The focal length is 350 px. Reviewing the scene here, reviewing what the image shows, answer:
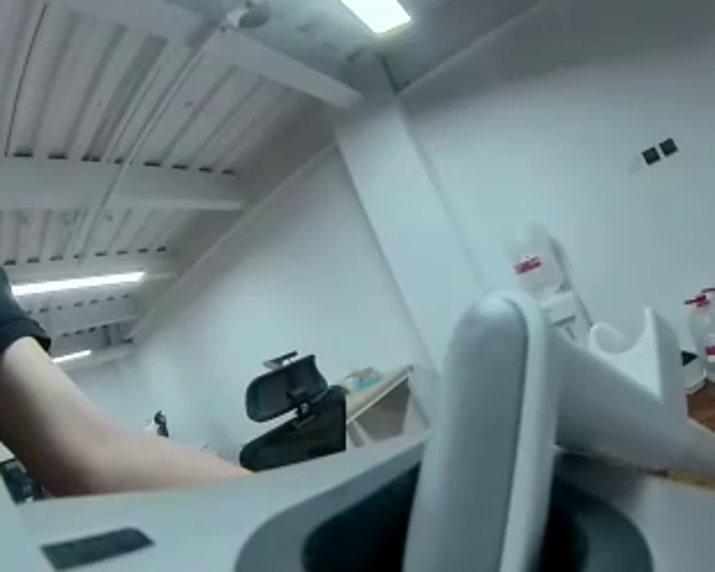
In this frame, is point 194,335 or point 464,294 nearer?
point 464,294

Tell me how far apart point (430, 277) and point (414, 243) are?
25.7 cm

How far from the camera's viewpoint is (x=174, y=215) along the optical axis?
12.304 ft

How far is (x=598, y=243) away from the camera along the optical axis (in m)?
1.71

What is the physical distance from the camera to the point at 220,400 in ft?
14.11

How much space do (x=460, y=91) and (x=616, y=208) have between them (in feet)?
4.24

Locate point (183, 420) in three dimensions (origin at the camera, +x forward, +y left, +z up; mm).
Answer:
(5058, 2633, -1983)

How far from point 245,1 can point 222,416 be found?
171.94 inches

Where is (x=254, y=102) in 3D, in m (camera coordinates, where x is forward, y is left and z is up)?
(2.512, 0.842, 1.371)

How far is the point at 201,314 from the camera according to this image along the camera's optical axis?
4192mm

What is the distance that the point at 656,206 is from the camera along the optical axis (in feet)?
4.83

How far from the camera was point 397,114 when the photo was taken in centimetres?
221.2

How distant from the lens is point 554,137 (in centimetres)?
175.0

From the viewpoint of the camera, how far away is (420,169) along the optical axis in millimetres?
2178

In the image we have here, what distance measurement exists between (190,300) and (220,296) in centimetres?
67.6

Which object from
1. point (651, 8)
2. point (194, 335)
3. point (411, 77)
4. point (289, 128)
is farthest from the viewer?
point (194, 335)

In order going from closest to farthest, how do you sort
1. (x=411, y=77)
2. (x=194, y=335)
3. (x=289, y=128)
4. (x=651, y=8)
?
(x=651, y=8) < (x=411, y=77) < (x=289, y=128) < (x=194, y=335)

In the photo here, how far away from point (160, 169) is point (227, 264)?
1214 mm

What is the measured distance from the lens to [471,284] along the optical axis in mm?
2099

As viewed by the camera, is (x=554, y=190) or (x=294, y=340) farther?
(x=294, y=340)

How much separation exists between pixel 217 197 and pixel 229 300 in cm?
114.2

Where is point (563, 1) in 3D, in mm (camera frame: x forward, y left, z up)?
(1517, -1208, 1839)
